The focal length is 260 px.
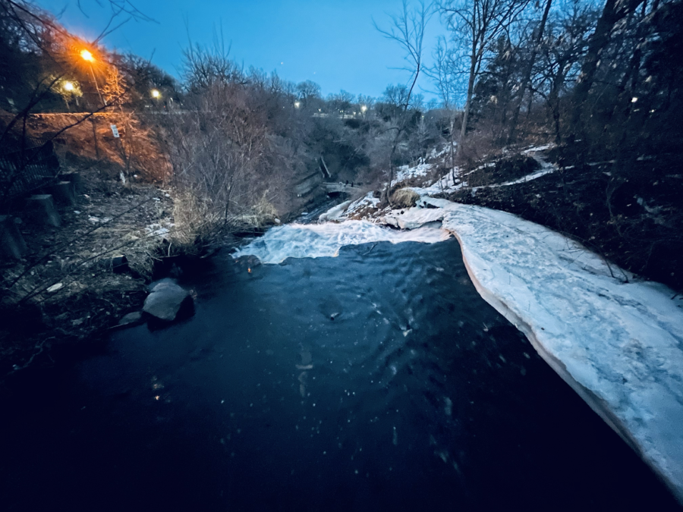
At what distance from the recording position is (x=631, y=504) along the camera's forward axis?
2.34 m

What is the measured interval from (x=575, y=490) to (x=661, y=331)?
2.43 meters

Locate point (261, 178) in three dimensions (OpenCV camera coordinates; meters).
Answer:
(-3.85, -3.73, 12.31)

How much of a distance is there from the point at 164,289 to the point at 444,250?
626cm

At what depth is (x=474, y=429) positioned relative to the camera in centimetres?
296

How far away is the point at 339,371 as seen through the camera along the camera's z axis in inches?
146

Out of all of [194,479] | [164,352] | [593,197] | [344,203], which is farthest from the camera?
[344,203]

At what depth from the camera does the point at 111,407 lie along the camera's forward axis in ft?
10.5

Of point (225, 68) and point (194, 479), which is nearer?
point (194, 479)

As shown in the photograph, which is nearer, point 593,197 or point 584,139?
point 593,197

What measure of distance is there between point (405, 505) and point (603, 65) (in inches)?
476

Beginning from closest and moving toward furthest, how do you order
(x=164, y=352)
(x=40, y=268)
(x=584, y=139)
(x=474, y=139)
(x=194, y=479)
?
(x=194, y=479) → (x=164, y=352) → (x=40, y=268) → (x=584, y=139) → (x=474, y=139)

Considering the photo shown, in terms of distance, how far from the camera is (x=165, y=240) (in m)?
6.32

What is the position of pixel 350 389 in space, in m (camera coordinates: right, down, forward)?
(0.13, 1.80, 3.45)

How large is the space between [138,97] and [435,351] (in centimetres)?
2203

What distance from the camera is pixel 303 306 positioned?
197 inches

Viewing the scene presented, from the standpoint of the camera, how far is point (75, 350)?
3.86 metres

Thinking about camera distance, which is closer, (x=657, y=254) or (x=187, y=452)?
(x=187, y=452)

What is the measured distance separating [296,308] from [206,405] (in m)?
2.09

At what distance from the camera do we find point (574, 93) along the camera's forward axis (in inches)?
329

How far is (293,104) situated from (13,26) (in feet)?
95.1

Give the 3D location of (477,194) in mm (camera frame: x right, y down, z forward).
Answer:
(4706, -2124, 8836)

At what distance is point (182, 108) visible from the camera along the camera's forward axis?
55.5 ft
